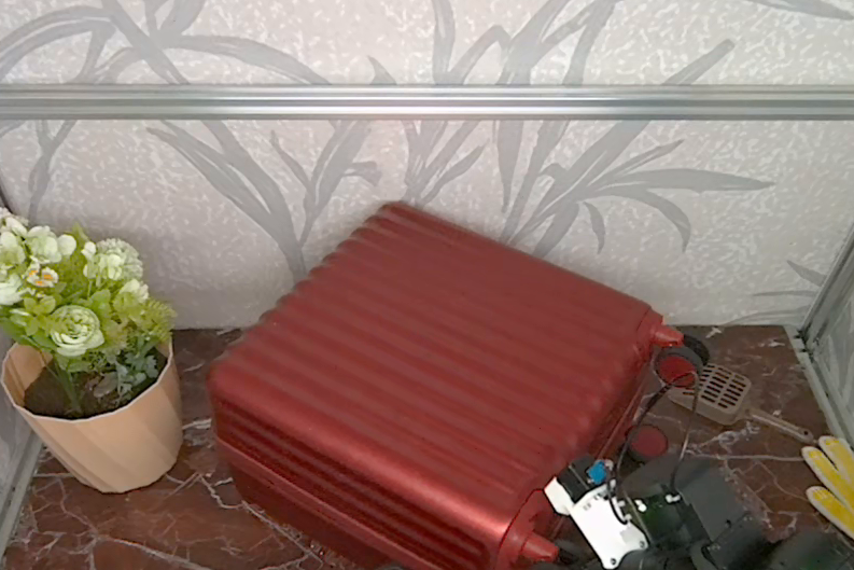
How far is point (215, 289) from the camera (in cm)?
121.3
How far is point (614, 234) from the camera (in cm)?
114.7
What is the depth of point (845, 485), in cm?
105.5
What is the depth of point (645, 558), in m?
0.64
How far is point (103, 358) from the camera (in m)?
0.95
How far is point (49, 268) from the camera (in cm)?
84.8
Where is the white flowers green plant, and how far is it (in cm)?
(103, 331), 87.2 cm
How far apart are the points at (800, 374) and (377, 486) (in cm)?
74.7
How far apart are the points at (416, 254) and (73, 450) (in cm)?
47.8
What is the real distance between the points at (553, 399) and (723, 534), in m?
0.30
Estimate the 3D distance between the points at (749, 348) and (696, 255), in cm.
17.0
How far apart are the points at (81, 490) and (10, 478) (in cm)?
15.6
